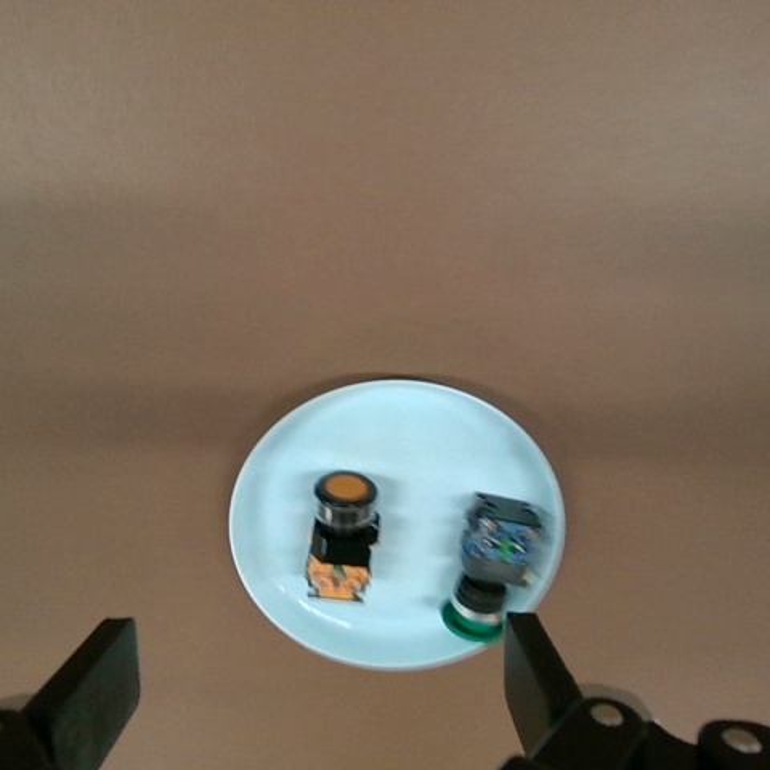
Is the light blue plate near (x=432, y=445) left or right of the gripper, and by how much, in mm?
48 mm to the right

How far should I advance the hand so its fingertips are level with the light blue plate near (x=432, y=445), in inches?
7.2 in

